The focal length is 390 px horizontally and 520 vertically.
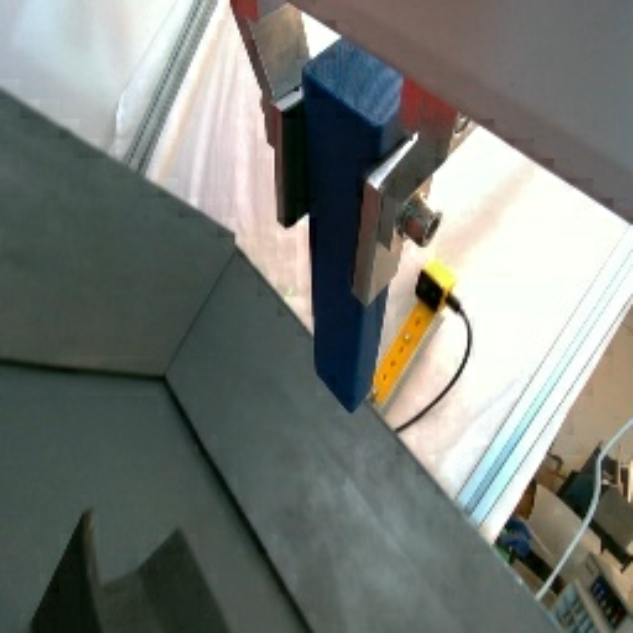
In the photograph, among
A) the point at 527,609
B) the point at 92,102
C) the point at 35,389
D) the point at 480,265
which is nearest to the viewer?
the point at 35,389

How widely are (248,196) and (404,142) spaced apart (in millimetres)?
739

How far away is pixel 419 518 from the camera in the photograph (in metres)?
0.461

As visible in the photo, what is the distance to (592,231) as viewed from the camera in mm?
539

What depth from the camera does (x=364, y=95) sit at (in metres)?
0.112

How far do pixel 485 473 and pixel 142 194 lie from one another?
547mm

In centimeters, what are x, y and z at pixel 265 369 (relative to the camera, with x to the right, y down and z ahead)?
(-6.2, 5.4, 55.7)

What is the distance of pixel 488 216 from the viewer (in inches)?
23.52

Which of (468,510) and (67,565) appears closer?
(67,565)

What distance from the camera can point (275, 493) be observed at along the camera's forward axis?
0.465 metres

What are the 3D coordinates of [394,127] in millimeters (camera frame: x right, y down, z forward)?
(24, -41, 109)

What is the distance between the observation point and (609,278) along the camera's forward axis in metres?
0.518

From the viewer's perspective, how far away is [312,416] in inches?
20.59

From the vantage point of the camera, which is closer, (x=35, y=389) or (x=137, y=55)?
(x=35, y=389)

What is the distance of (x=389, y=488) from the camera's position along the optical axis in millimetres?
478

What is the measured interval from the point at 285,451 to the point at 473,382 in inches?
11.38

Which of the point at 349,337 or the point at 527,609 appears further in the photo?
the point at 527,609

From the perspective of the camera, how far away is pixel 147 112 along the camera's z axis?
3.169 feet

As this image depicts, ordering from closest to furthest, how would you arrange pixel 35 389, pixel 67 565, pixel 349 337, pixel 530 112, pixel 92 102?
pixel 530 112, pixel 349 337, pixel 67 565, pixel 35 389, pixel 92 102

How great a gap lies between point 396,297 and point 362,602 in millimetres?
354

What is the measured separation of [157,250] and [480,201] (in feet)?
1.616

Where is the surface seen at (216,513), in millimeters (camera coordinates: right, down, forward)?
(-105, 165, 437)

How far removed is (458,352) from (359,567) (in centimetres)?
29.1
